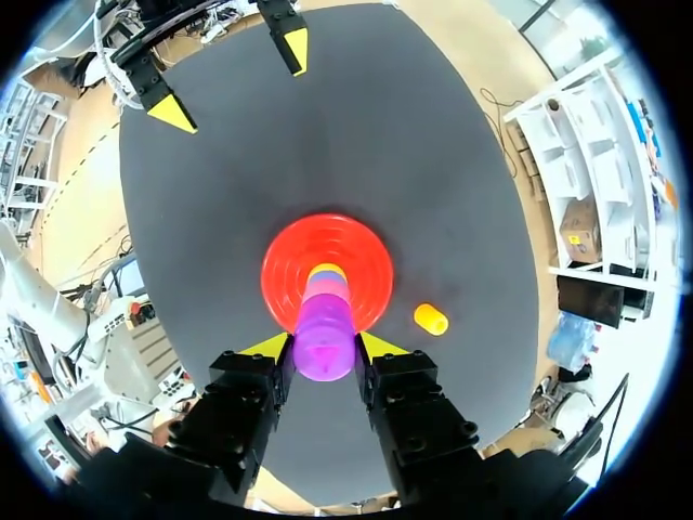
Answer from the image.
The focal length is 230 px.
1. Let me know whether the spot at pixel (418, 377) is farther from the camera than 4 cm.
yes
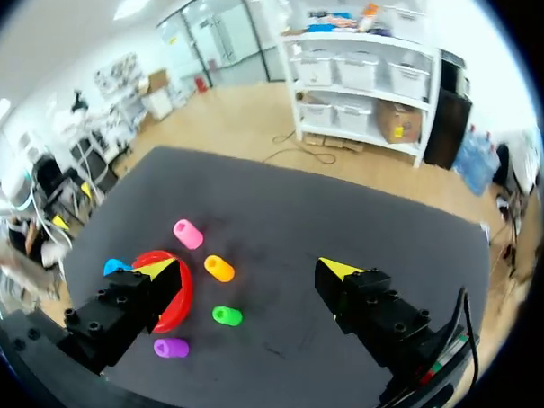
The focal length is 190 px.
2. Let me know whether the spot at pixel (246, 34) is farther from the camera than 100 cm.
yes
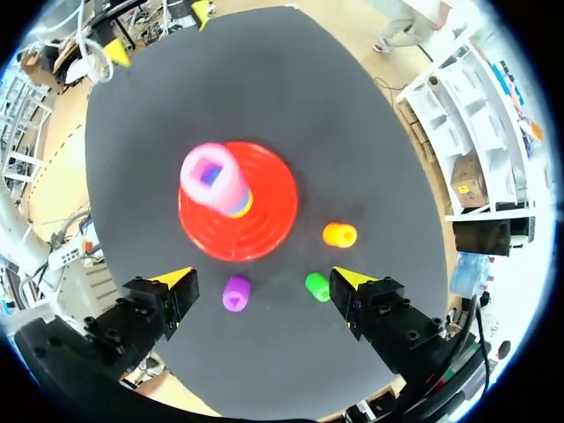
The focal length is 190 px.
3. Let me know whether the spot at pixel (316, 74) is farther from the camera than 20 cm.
yes
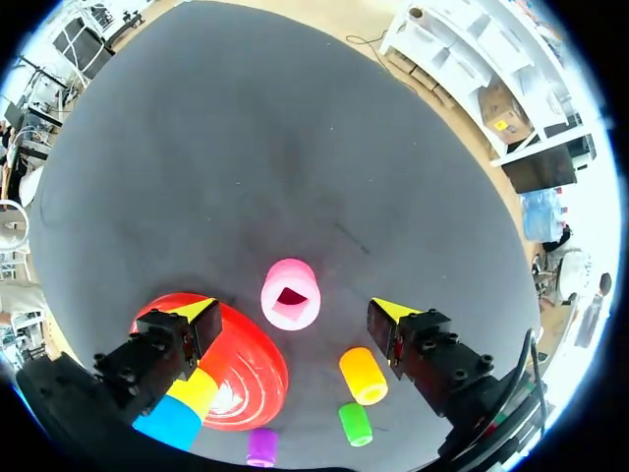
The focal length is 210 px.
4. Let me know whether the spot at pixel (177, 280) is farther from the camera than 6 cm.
yes
